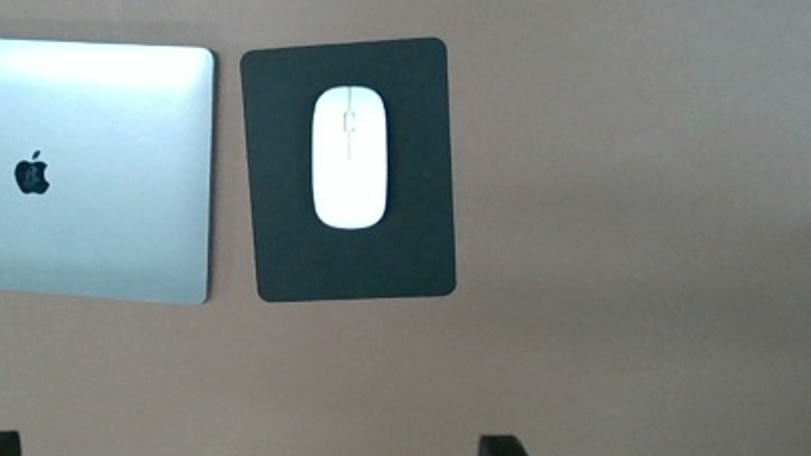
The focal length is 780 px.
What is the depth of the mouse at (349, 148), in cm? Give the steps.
Real size ≈ 11.2 cm
Edge pixels: (349, 87), (349, 229)
Size in the image = 229 - 87 = 142 px
Depth = focal length · real size / size in the image = 780 · 11.2 / 142 = 61.5 cm
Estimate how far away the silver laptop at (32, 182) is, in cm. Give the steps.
Real size ≈ 21.1 cm
Edge pixels: (28, 291), (38, 41)
Size in the image = √((38 - 28)² + (291 - 41)²) = 250 px
Depth = focal length · real size / size in the image = 780 · 21.1 / 250 = 65.8 cm
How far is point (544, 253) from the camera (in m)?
0.63
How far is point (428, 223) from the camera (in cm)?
63.0
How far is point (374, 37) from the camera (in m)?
0.61
